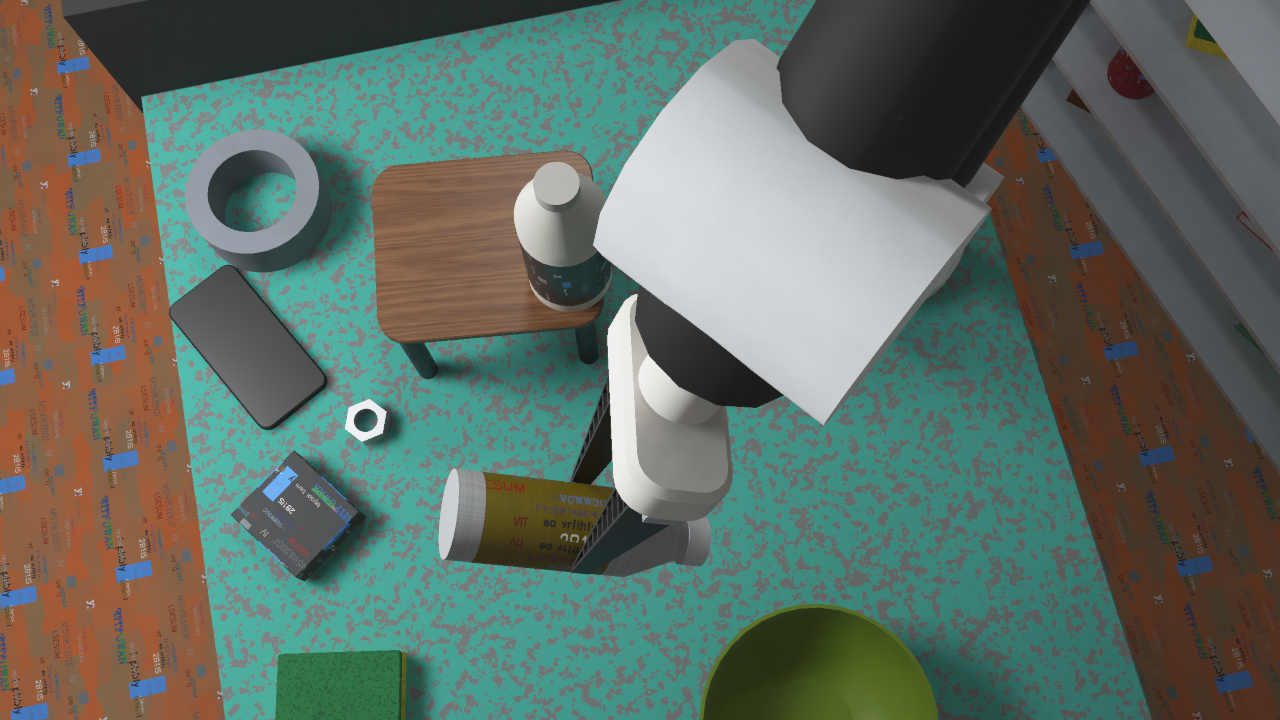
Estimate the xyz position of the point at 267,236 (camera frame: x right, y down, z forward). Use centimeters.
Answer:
(-31.6, -10.5, 108.6)

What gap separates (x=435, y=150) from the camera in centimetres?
116.0

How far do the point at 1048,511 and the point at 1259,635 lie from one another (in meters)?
0.88

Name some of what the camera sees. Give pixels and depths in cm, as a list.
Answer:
- box (298,516): 104.1 cm

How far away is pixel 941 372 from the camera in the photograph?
1104 millimetres

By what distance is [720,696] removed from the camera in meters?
1.00

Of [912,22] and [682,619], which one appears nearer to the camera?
[912,22]

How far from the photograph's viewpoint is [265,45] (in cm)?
114.3

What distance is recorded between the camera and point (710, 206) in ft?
1.53

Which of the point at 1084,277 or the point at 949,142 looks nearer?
the point at 949,142

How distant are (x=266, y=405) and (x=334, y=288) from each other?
119 mm

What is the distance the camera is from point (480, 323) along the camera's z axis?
3.200 feet

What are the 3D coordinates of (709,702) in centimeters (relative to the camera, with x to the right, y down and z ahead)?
(5.3, 26.2, 98.0)

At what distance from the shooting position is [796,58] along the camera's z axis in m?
0.48

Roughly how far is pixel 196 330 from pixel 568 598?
396 millimetres

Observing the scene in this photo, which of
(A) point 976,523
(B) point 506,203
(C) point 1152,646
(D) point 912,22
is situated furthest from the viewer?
(C) point 1152,646

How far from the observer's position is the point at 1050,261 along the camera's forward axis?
1893 millimetres

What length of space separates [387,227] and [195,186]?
21.6cm
